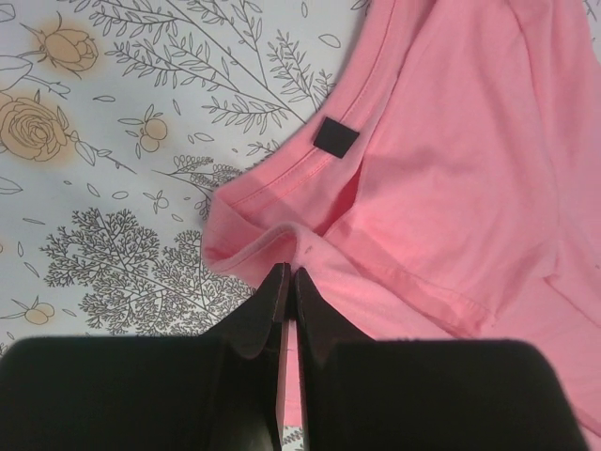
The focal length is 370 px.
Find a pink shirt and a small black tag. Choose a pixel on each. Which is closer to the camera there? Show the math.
Pink shirt: pixel (454, 225), depth ≈ 23.1 cm
Small black tag: pixel (334, 138), depth ≈ 19.0 cm
Compare the depths: 19.0 < 23.1
Closer: small black tag
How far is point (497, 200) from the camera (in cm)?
23.1
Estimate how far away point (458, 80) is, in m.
0.196
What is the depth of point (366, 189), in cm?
20.0
